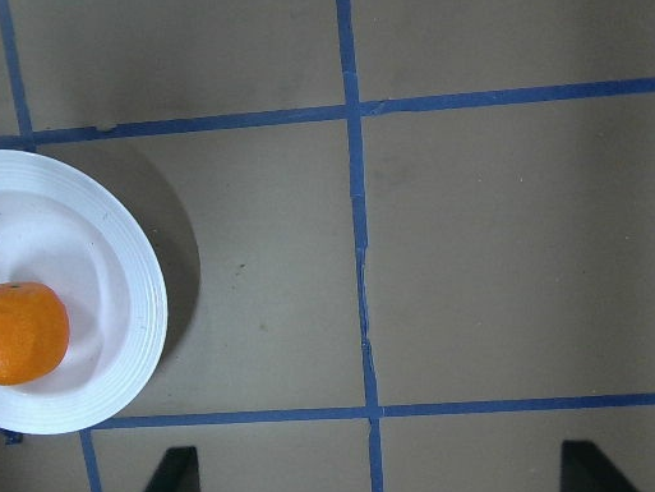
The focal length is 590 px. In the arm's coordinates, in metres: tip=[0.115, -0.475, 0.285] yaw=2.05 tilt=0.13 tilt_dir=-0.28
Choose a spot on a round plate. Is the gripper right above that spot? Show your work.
Round plate: pixel (7, 216)
Where the gripper would land: (383, 247)
Gap right in the image ≈ -0.283 m
Gap up in the image ≈ 0.029 m
Image right, in the arm's axes = (cos(yaw), sin(yaw)) = (cos(2.05), sin(2.05)) = (-0.461, 0.887)
Image up, in the arm's axes = (-sin(yaw), cos(yaw)) = (-0.887, -0.461)
Move = gap right * image right + gap up * image up = -0.283 * (-0.461, 0.887) + 0.029 * (-0.887, -0.461) = (0.105, -0.264) m
Target = tip + move = (0.115, -0.475) + (0.105, -0.264) = (0.220, -0.739) m
Length of the move = sqrt(0.105^2 + (-0.264)^2) = 0.284 m
Lined up (within 0.02 m)? 0.284 >= 0.02, so no
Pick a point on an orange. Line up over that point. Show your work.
Orange: pixel (13, 329)
Where the gripper would land: (383, 247)
Gap right in the image ≈ -0.256 m
Gap up in the image ≈ -0.044 m
Image right, in the arm's axes = (cos(yaw), sin(yaw)) = (cos(2.05), sin(2.05)) = (-0.461, 0.887)
Image up, in the arm's axes = (-sin(yaw), cos(yaw)) = (-0.887, -0.461)
Move = gap right * image right + gap up * image up = -0.256 * (-0.461, 0.887) + (-0.044) * (-0.887, -0.461) = (0.157, -0.207) m
Target = tip + move = (0.115, -0.475) + (0.157, -0.207) = (0.272, -0.682) m
Length of the move = sqrt(0.157^2 + (-0.207)^2) = 0.260 m
Lined up already (within 0.02 m)? 0.260 >= 0.02, so no
